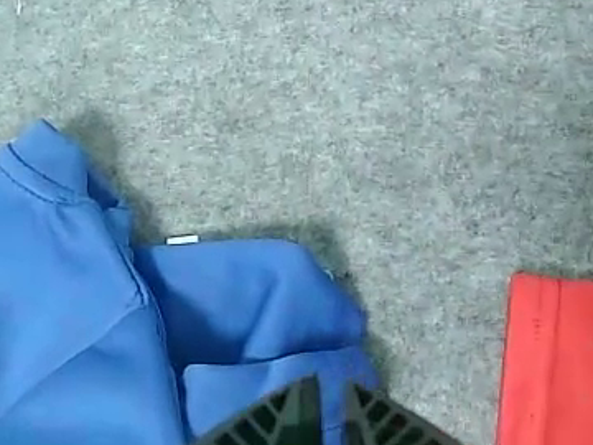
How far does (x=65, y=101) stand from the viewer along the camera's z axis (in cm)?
30.1

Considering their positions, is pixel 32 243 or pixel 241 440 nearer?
pixel 241 440

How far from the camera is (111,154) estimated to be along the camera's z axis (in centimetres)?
29.4

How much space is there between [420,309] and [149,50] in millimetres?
142

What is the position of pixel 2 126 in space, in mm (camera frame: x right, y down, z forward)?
(-114, -37, 307)

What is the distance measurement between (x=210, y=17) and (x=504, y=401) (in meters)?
0.176

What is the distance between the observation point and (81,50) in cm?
30.1

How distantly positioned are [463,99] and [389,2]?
1.79 inches

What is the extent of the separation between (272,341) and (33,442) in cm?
9.2

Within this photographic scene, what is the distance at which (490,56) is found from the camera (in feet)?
0.856

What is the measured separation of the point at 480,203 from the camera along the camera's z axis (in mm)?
260

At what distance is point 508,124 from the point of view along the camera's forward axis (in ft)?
0.848

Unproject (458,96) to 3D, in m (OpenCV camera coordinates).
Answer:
(0.057, -0.044, 0.262)

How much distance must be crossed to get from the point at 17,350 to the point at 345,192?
13.2 cm

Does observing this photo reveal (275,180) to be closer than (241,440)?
No

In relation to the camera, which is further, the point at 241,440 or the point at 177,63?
the point at 177,63

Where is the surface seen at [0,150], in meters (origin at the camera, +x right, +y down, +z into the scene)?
(-0.107, -0.026, 0.284)

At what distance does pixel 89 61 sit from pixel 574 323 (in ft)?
0.669

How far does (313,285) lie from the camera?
25.6 centimetres

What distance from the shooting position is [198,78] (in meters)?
0.287

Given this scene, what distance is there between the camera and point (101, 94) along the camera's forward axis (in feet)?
0.977
